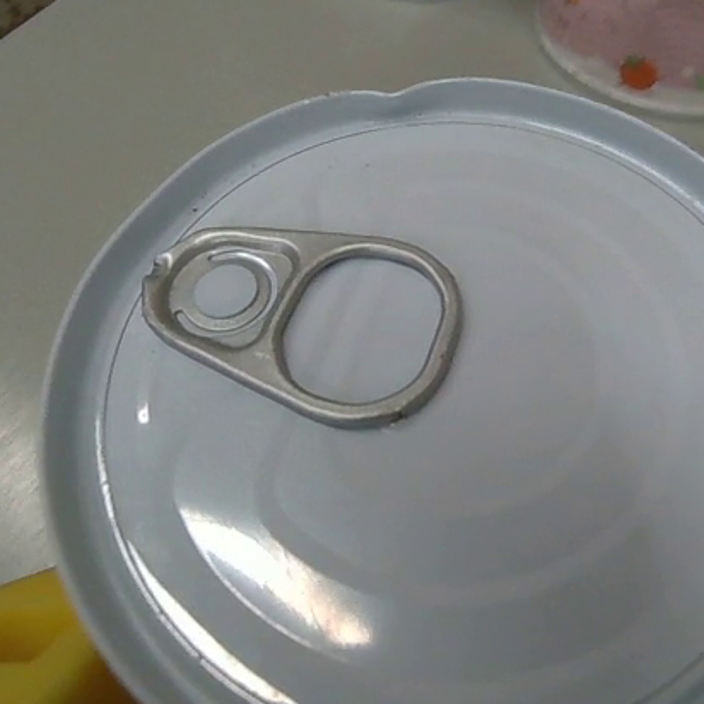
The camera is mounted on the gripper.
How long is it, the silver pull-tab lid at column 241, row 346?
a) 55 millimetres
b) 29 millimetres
b
